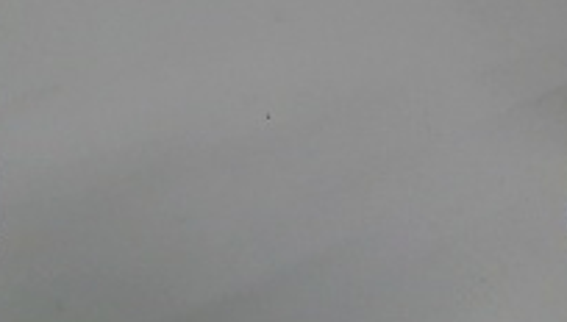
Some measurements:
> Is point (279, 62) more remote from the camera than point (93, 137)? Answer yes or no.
yes
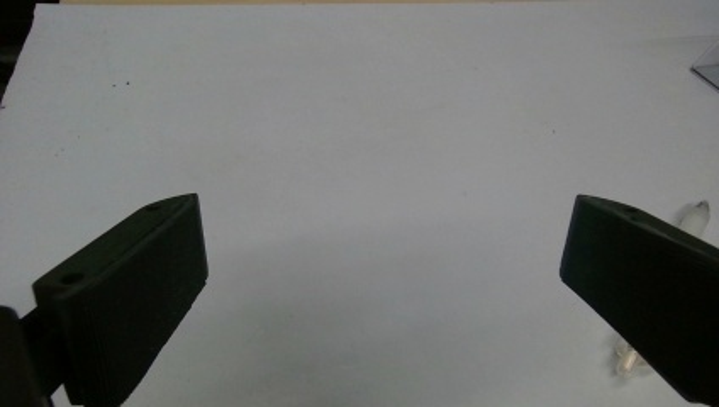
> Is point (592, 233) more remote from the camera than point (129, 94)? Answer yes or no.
no
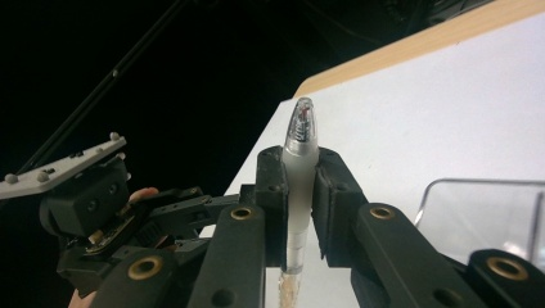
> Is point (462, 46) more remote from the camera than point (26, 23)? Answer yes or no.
no
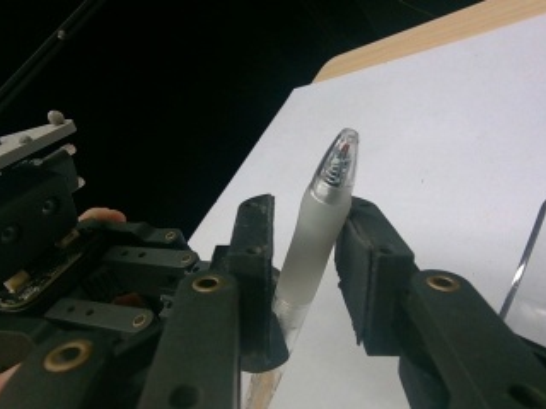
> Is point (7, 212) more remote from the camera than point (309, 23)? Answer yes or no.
no
